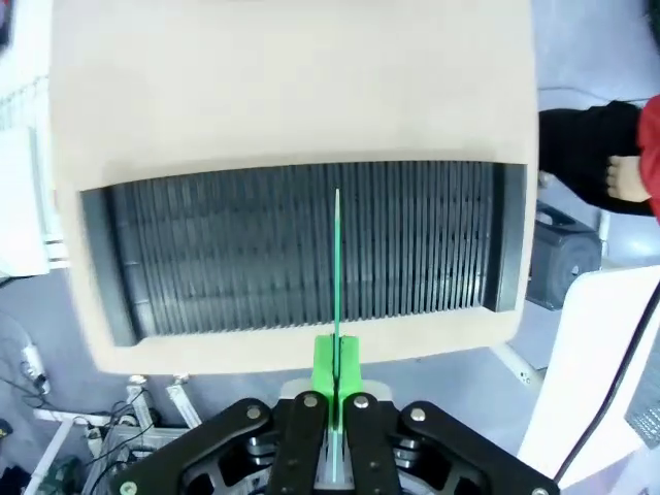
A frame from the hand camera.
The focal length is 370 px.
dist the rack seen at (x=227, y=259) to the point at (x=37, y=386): 1759mm.
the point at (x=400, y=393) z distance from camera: 1588mm.
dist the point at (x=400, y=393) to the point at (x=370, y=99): 1478mm.
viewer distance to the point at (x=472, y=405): 1688mm.
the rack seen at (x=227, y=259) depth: 378mm.
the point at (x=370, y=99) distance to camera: 370mm.
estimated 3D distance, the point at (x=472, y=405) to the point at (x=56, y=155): 1925mm.
